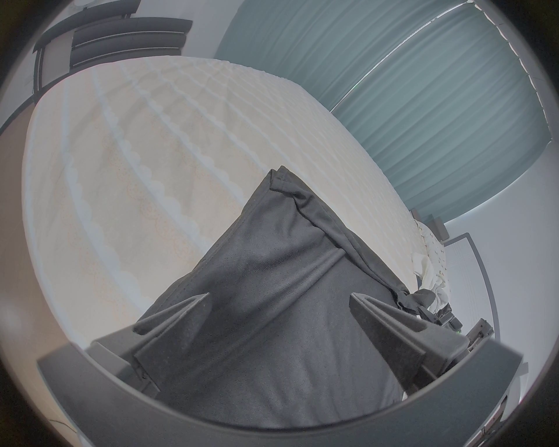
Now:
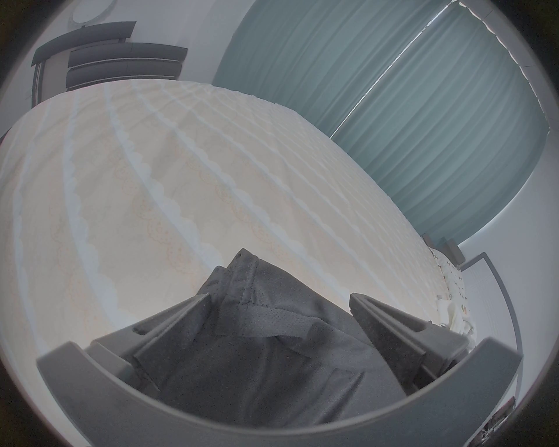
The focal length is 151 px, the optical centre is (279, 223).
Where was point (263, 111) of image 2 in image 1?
[274, 88]
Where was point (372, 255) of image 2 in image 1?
[353, 196]
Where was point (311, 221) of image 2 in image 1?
[312, 165]
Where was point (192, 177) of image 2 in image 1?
[247, 132]
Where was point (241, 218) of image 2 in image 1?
[276, 156]
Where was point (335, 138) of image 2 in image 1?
[335, 113]
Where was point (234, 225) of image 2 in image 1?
[273, 158]
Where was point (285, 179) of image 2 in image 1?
[296, 140]
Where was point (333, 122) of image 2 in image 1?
[334, 97]
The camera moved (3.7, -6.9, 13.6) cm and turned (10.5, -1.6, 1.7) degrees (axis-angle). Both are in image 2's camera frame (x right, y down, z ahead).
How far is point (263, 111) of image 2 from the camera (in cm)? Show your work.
In image 1: (274, 88)
Lens distortion: too large to triangulate
Depth: about 47.5 cm
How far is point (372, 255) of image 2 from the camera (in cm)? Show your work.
In image 1: (353, 196)
Lens distortion: too large to triangulate
Depth: about 25.4 cm
